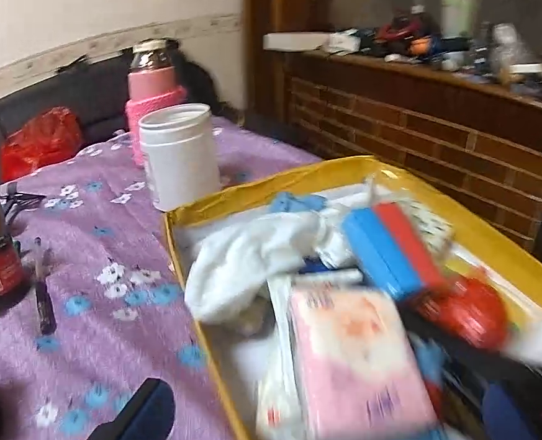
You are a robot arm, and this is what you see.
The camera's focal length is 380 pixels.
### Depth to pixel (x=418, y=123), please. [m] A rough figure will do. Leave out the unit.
0.90

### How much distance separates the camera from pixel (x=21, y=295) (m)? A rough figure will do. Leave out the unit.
0.31

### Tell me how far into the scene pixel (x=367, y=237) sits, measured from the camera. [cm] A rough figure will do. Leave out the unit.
24

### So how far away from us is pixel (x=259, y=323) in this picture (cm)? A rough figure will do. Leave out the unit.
25

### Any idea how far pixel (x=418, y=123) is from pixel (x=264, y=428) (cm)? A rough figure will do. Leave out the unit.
89

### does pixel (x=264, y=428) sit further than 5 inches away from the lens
Yes

